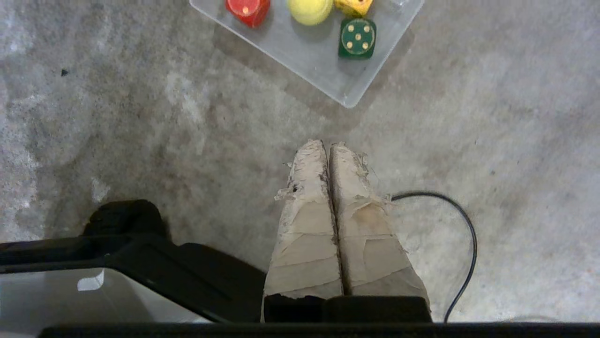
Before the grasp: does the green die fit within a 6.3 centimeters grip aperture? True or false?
True
